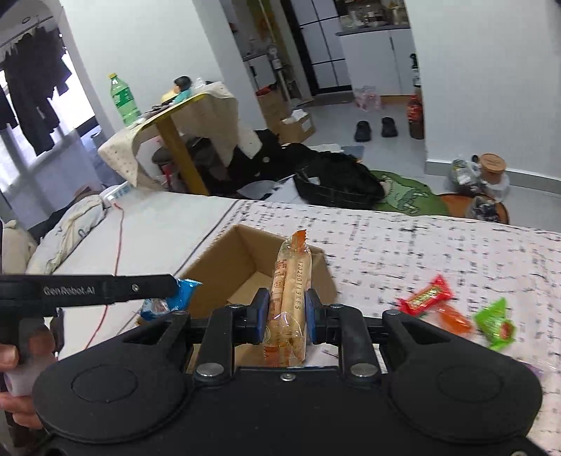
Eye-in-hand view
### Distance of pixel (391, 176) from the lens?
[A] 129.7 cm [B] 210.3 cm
A

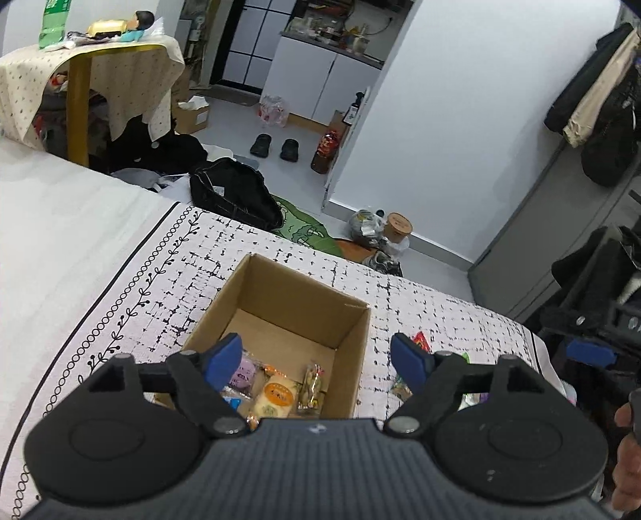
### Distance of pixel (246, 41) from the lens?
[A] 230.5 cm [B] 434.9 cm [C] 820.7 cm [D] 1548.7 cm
A

